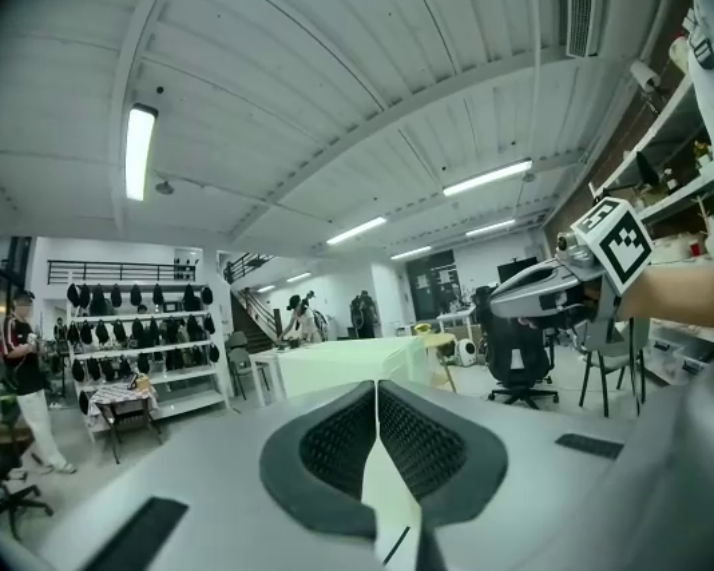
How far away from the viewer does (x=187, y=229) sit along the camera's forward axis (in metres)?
2.91

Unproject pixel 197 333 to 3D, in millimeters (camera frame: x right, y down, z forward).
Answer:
(-2258, 677, 2431)

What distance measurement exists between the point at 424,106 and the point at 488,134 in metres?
1.16

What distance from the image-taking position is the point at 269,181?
2314 millimetres

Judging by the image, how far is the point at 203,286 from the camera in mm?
2595

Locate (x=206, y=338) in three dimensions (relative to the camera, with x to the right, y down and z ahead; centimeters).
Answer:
(-219.6, 77.6, 255.1)

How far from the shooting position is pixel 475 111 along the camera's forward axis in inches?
58.25

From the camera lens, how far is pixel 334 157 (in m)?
1.90

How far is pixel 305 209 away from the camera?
318.7 centimetres

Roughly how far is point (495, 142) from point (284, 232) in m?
3.84

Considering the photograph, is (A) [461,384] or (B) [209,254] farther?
(B) [209,254]

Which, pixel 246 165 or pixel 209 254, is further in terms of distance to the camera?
pixel 209 254

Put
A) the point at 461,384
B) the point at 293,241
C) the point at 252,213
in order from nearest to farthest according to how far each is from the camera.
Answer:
the point at 461,384, the point at 252,213, the point at 293,241

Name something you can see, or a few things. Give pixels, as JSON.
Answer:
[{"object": "boxes", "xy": [340, 364]}]

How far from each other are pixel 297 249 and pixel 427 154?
3.50m

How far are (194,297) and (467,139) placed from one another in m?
4.15

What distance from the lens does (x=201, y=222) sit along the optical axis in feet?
9.30

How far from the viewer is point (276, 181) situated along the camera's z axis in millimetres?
2340
